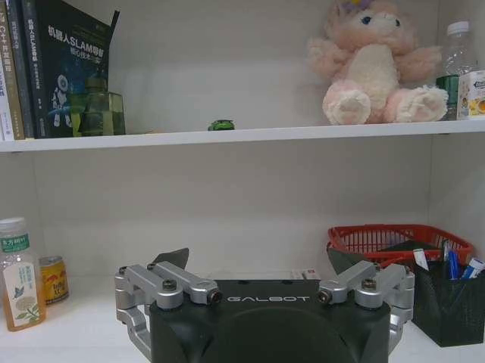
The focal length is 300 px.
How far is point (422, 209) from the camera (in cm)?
71.5
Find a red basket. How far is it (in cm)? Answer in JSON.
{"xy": [398, 238], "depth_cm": 71.5}
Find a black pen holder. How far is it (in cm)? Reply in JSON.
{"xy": [447, 306], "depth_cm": 45.3}
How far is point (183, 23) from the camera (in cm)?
67.1
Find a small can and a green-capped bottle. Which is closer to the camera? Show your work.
Small can: pixel (53, 279), depth ≈ 62.7 cm
Green-capped bottle: pixel (19, 276), depth ≈ 53.7 cm
Compare the depths: 53.7 < 62.7
Closer to the camera: green-capped bottle
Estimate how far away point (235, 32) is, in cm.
67.0
